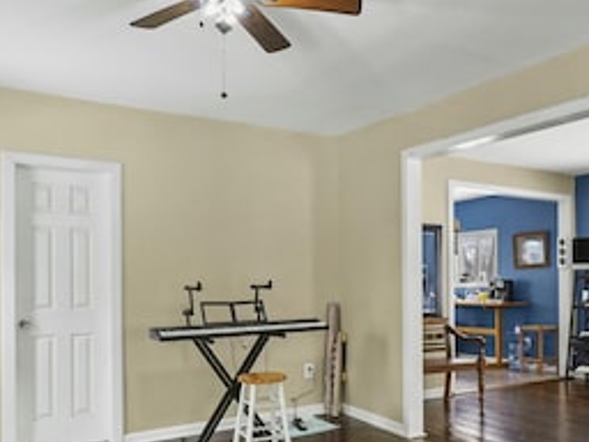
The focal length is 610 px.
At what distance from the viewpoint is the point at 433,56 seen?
12.4 feet

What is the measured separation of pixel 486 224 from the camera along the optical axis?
362 inches

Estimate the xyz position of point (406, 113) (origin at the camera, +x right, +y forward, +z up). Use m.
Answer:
(0.94, 5.01, 0.86)

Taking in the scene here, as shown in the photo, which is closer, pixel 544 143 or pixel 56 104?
pixel 56 104

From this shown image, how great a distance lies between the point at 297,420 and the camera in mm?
5280

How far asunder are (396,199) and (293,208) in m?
1.11

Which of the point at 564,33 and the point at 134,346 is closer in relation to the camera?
the point at 564,33

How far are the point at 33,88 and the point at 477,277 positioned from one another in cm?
685

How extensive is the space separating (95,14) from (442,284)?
460cm

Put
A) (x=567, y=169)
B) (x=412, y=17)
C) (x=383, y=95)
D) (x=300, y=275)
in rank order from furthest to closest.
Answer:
(x=567, y=169) → (x=300, y=275) → (x=383, y=95) → (x=412, y=17)

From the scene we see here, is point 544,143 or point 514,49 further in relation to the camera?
point 544,143

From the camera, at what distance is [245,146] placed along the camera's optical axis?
5.57m

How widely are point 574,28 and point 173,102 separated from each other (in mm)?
2958

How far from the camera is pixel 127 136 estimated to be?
201 inches

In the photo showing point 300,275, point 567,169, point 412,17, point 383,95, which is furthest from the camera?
point 567,169

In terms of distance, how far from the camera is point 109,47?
3907 mm

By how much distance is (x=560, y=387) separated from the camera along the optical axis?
21.4 feet

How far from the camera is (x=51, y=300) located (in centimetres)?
486

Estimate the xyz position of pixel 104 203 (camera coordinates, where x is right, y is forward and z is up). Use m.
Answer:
(-1.41, 5.05, 0.10)

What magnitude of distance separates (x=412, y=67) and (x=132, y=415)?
334 cm

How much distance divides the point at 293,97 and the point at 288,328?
1.72m

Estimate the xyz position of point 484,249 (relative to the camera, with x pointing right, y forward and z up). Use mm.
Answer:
(3004, 9196, -451)

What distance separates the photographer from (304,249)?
5.76 metres
